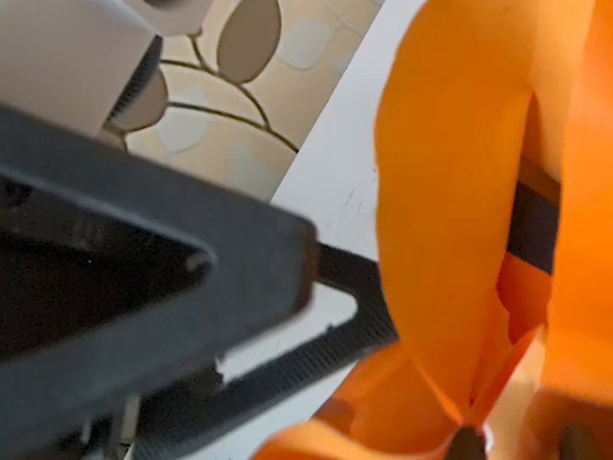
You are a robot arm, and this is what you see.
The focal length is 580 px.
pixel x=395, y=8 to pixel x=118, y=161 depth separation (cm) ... 49.3
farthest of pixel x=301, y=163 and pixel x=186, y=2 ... pixel x=301, y=163
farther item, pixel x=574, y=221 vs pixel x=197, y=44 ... pixel x=197, y=44
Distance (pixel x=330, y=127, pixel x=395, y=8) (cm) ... 13.8
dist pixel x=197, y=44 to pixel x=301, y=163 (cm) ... 16.3
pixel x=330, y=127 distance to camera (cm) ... 60.1
